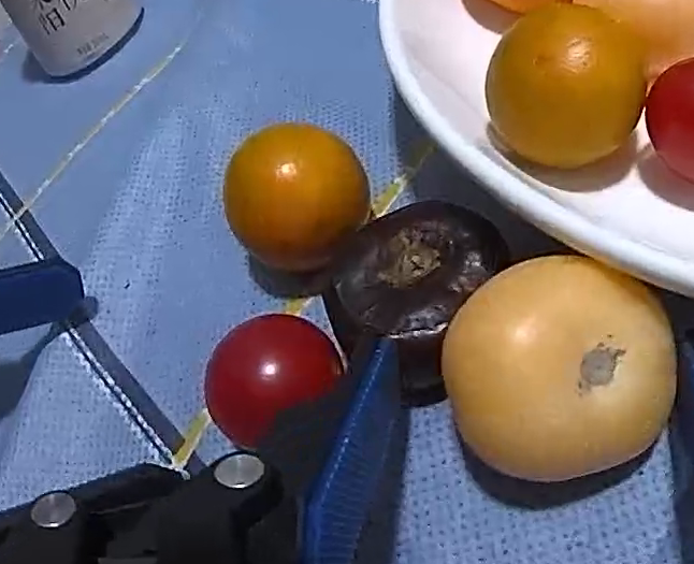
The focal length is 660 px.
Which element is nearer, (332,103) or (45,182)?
(332,103)

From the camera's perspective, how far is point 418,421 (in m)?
0.143

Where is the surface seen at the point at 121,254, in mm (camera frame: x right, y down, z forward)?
(-75, -7, 210)

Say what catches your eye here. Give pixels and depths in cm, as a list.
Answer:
- orange fruit [295,194]: 15.4 cm
- dark brown fruit [417,273]: 13.9 cm

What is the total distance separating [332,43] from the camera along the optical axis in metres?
0.236

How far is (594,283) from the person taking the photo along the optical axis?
0.105 meters

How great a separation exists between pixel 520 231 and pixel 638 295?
5.5cm

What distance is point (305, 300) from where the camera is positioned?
17.5cm

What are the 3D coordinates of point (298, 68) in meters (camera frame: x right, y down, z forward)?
(-0.020, -0.077, 0.235)

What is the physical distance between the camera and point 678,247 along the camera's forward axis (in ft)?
0.403

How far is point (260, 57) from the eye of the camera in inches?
9.69

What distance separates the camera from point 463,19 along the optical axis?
0.608 ft

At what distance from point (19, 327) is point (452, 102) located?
0.134 m

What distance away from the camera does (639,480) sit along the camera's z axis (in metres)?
0.117

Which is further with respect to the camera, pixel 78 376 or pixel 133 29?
pixel 133 29

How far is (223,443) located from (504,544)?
7.2 cm

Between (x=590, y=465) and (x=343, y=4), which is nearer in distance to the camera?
(x=590, y=465)

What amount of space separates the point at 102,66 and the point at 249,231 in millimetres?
198
